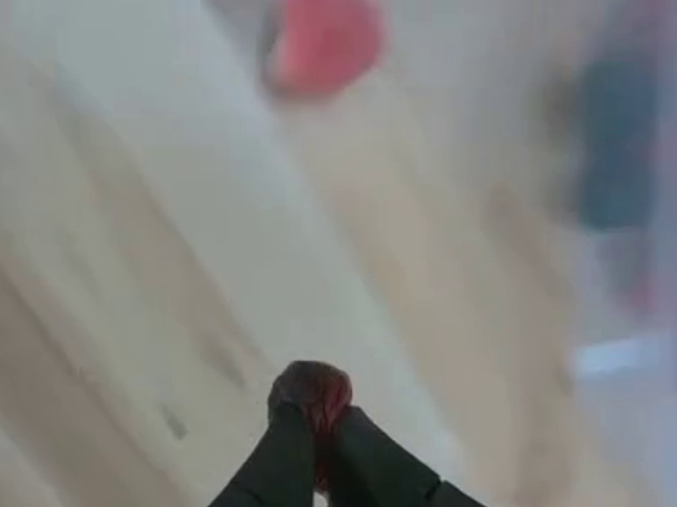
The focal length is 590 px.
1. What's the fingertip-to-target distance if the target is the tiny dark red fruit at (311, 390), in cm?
0.7 cm
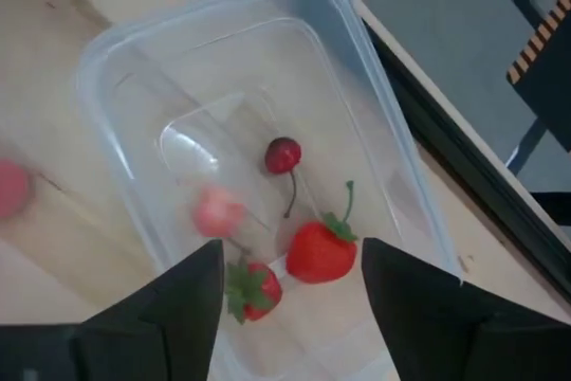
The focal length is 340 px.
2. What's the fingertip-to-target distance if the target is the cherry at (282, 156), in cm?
11.5 cm
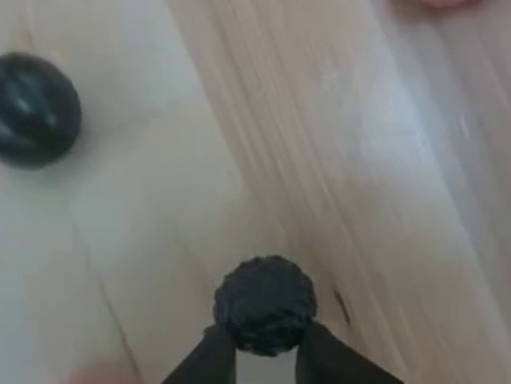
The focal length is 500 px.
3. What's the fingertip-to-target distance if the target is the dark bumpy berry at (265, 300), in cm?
1.0 cm
